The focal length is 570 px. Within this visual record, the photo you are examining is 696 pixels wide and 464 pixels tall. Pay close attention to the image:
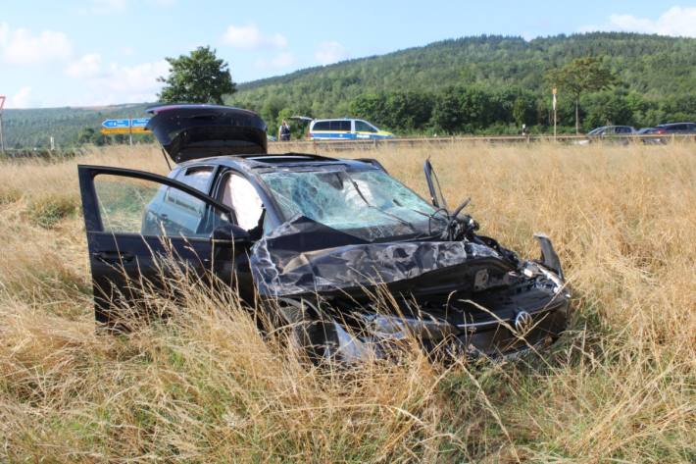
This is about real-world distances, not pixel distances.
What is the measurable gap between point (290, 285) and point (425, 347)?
0.78m

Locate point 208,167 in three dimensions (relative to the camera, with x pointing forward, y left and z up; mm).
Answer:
(4824, 1187, 550)

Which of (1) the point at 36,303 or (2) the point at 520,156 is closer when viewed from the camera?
(1) the point at 36,303

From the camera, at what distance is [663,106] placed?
6450 centimetres

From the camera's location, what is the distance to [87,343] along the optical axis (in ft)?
11.2

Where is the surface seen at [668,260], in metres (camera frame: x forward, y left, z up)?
(5.30, -2.99, -0.27)

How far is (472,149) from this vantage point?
1443 cm

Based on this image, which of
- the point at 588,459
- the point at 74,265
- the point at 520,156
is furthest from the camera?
the point at 520,156

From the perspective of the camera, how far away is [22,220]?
31.5ft

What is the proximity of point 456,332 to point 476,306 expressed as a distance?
0.28 metres

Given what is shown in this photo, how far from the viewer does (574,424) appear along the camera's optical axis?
286 centimetres

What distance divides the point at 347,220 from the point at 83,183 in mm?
1763

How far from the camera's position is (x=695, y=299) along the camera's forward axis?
377cm

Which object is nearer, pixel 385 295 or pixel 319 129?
pixel 385 295

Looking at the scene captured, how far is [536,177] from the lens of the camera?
9555 mm

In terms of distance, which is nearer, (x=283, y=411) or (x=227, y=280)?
(x=283, y=411)

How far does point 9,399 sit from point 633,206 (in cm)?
694

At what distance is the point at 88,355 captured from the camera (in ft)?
11.2

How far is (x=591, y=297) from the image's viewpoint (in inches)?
174

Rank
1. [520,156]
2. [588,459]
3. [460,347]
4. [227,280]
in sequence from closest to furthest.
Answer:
[588,459] → [460,347] → [227,280] → [520,156]

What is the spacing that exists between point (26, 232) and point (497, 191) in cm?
652

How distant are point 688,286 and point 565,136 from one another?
1580 centimetres

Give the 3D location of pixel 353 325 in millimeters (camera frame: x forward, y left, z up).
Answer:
(3053, -29, -501)
